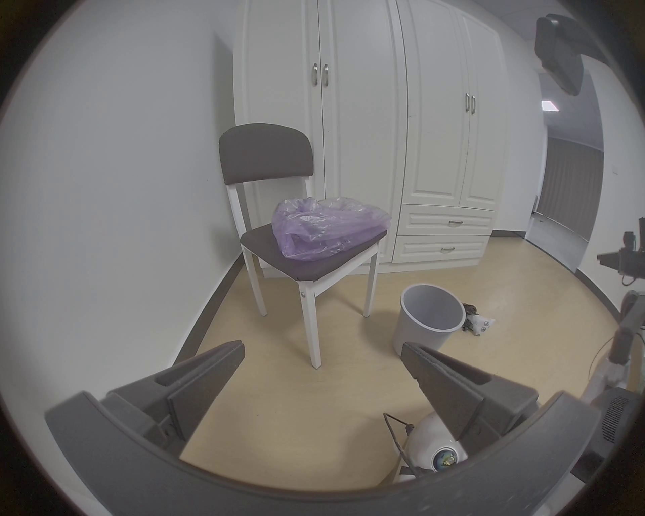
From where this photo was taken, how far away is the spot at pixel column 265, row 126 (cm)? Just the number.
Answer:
51.3
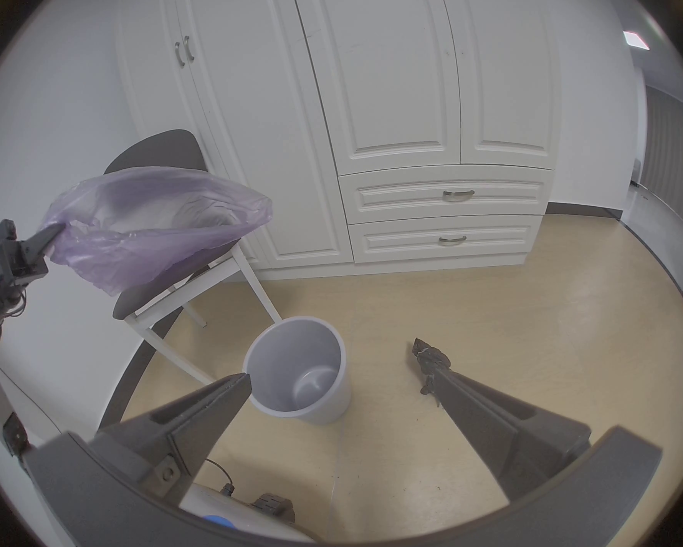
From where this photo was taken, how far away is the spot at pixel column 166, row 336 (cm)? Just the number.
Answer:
81.7
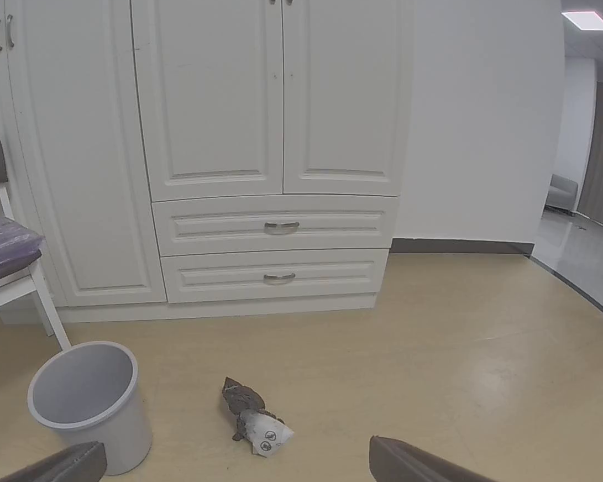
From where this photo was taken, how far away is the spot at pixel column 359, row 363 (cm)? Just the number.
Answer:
84.5
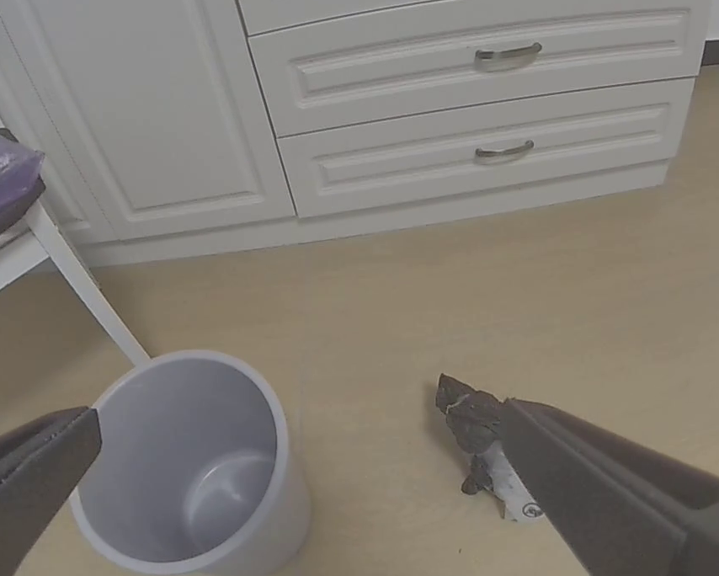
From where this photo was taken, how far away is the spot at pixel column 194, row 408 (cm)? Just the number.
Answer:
51.3
